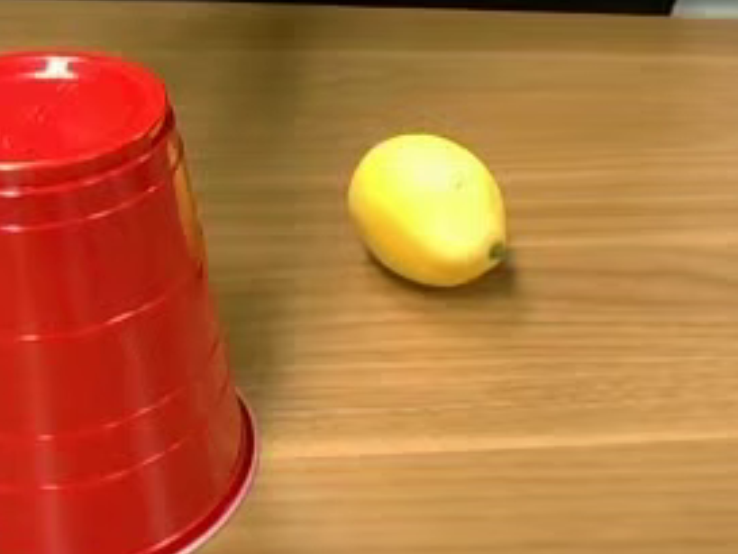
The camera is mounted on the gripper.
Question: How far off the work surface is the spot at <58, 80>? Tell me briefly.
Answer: It's 112 mm up.

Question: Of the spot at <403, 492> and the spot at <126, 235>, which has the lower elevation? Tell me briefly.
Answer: It's the spot at <403, 492>.

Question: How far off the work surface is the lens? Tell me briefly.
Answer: It's 229 mm up.

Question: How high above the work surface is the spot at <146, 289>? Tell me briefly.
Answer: Its height is 76 mm.

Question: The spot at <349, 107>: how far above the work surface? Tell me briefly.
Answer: It's 0 mm up.

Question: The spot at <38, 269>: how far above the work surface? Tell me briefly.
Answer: It's 87 mm up.

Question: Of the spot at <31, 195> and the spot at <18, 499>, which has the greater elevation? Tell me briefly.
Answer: It's the spot at <31, 195>.

